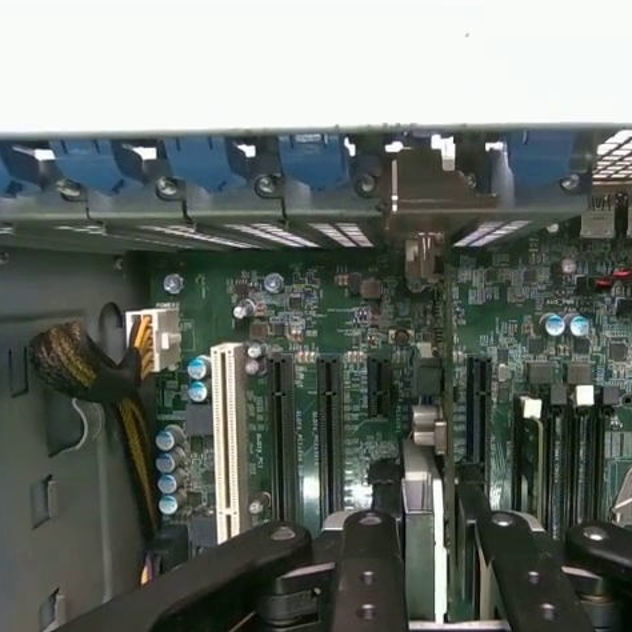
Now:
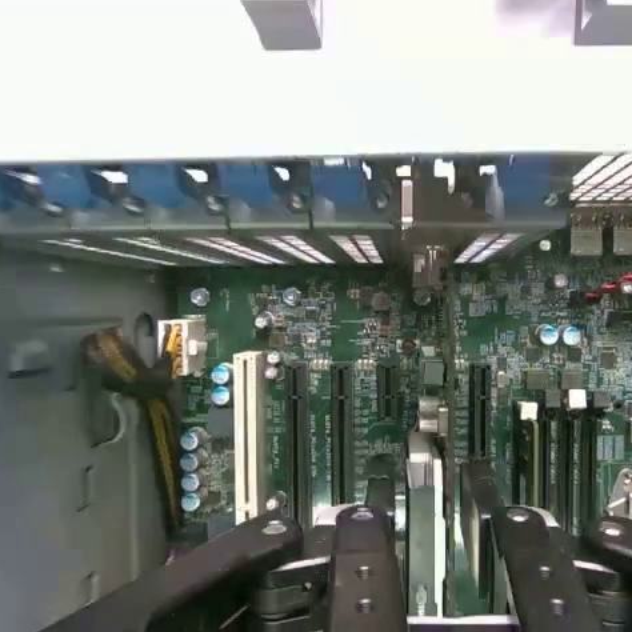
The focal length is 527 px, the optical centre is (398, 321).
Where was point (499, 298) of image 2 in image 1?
[500, 284]
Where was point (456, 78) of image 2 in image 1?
[461, 24]
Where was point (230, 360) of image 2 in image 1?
[207, 353]
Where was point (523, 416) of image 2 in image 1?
[526, 414]
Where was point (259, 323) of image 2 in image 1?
[238, 313]
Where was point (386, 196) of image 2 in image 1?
[372, 178]
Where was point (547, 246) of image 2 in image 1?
[554, 228]
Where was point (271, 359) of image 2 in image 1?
[251, 352]
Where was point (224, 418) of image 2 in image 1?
[203, 415]
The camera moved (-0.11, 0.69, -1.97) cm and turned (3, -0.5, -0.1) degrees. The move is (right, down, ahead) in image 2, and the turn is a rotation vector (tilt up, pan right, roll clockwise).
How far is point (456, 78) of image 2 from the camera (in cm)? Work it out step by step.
Same point in image 1: (461, 24)
Lens distortion: small
Corrected for the turn = (461, 24) rotated by (-3, 0.5, 0.1) degrees = (464, 59)
Disparity in y = 59 - 78 = -19 px
Pixels from centre = 59 - 321 = -262 px
Depth = (focal length * move down - pixels from centre * move ahead) / disparity = (527 * 0.69 - (-262) * (-1.97)) / (-19) = (363.63 - 516.14) / (-19) = -152.51 / (-19) = 8.0 cm
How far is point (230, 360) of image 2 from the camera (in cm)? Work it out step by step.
Same point in image 1: (207, 353)
Lens distortion: small
Corrected for the turn = (207, 353) rotated by (-3, 0.5, 0.1) degrees = (211, 380)
Disparity in y = 380 - 360 = 20 px
Pixels from centre = 380 - 321 = 59 px
Depth = (focal length * move down - pixels from centre * move ahead) / disparity = (527 * 0.69 - 59 * (-1.97)) / 20 = (363.63 - (-116.23)) / 20 = 479.86 / 20 = 24.0 cm
